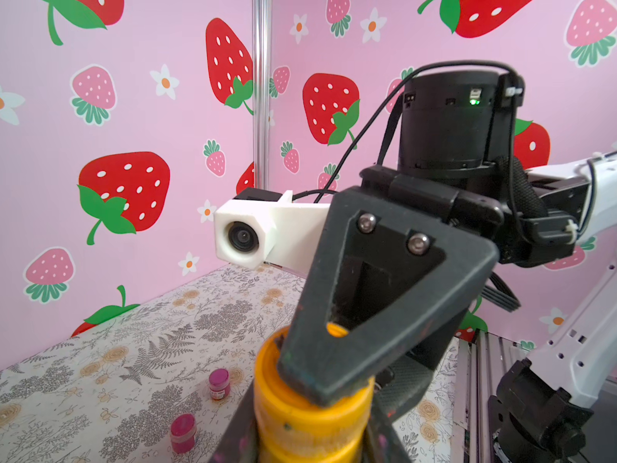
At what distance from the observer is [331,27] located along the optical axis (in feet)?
2.118

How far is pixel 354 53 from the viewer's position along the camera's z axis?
0.627m

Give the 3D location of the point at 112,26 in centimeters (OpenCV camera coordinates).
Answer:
(-35.7, -35.1, 50.4)

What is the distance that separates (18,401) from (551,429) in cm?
77.1

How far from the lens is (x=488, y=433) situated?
1.301ft

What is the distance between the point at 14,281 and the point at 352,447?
0.657 m

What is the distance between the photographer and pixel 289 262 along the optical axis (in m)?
0.143

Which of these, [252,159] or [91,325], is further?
[252,159]

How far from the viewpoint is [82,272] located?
1.795ft

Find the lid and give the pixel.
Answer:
(280, 380)

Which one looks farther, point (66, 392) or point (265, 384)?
point (66, 392)

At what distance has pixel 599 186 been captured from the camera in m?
0.195

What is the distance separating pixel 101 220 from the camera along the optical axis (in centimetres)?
55.6

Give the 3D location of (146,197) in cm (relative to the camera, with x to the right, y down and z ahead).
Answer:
(-36.8, -7.2, 61.6)

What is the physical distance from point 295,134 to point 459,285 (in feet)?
2.479

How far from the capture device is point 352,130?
672mm

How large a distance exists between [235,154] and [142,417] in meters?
0.619

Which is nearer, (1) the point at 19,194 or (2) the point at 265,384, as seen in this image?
(2) the point at 265,384
